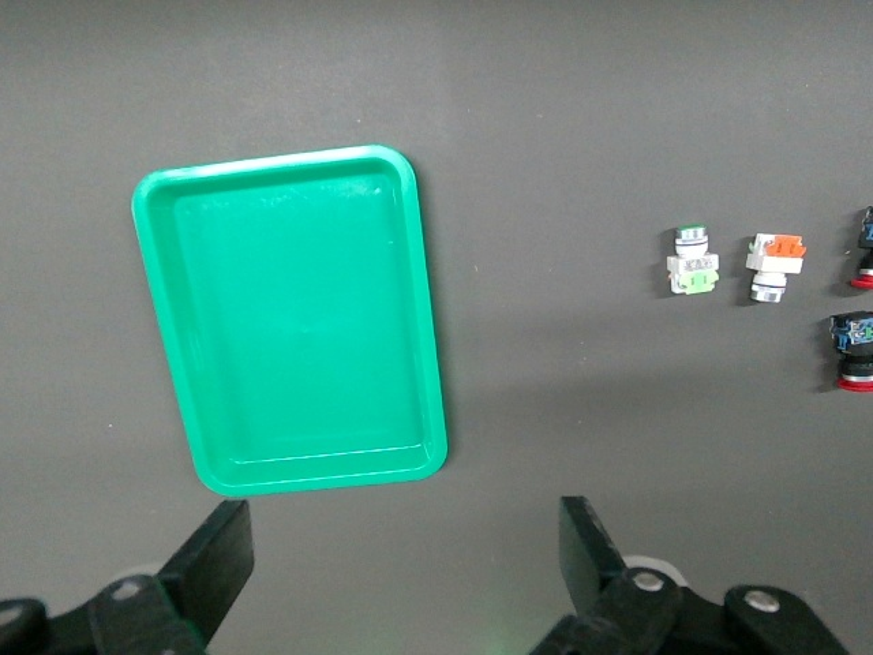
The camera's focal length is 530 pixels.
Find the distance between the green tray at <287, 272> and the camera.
52.2 cm

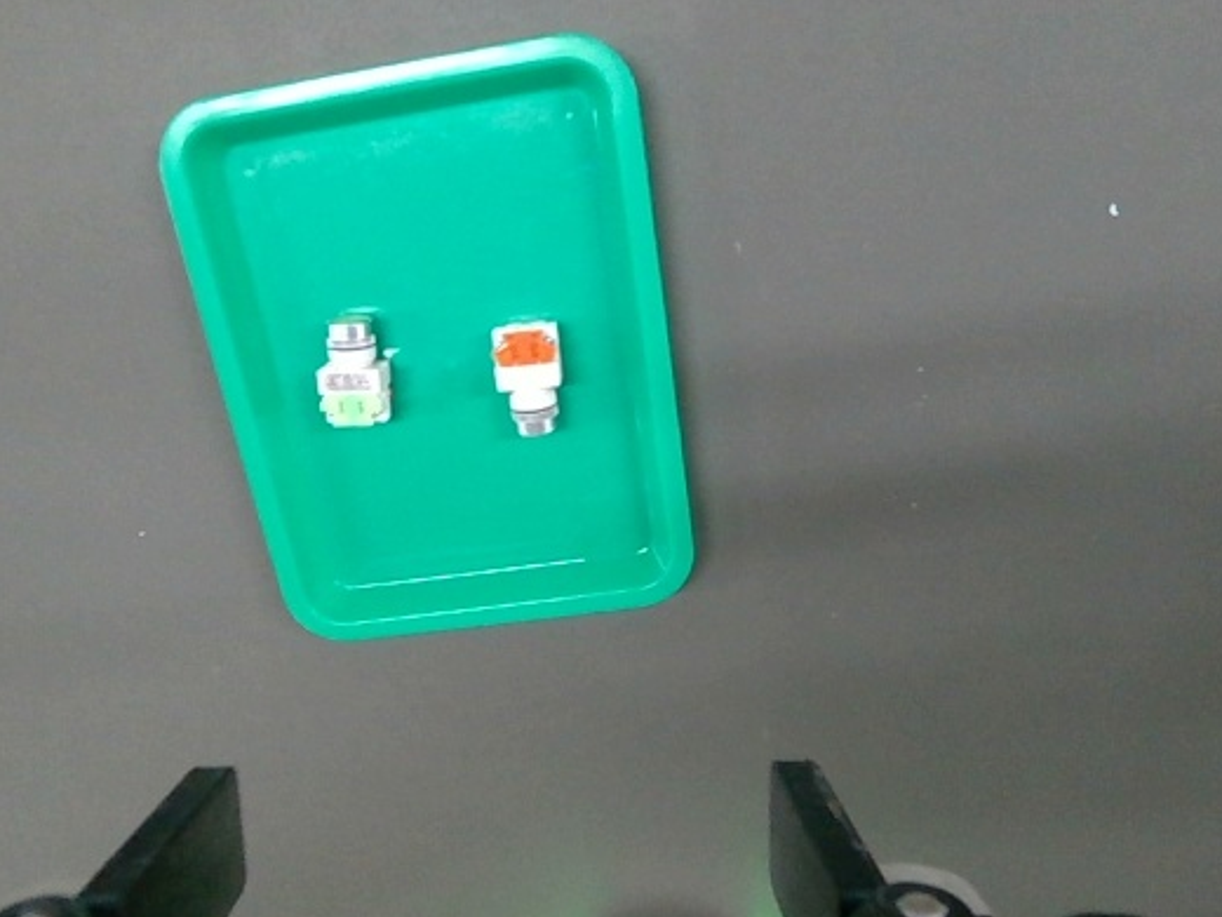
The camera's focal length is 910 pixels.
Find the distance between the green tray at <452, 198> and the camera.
52.0 cm

